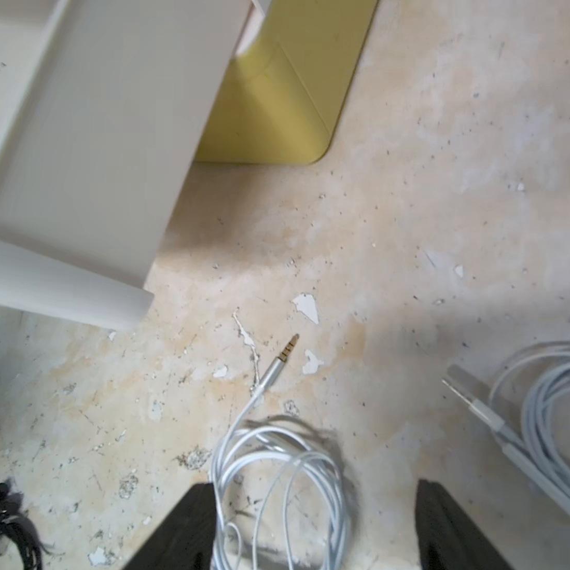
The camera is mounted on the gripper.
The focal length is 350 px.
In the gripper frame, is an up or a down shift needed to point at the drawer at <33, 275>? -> up
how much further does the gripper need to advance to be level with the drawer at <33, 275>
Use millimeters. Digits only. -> 30
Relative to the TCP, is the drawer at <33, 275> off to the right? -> No
